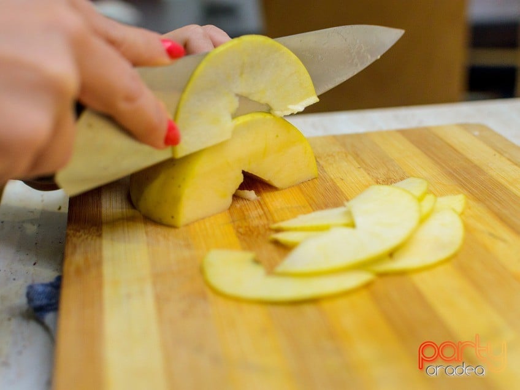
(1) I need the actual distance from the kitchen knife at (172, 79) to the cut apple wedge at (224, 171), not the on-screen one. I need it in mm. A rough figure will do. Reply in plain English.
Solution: Best guess: 49 mm.
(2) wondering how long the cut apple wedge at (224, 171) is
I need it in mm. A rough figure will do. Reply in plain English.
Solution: Probably 82 mm.
